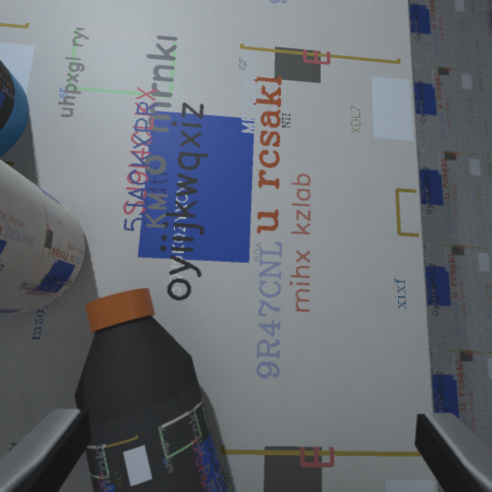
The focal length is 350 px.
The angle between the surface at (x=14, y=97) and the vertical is 1 deg.
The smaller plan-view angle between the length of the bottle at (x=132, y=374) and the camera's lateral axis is 73 deg.
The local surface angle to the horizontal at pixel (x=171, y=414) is 35 deg.
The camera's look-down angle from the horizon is 78 deg.
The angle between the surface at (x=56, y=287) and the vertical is 0 deg.
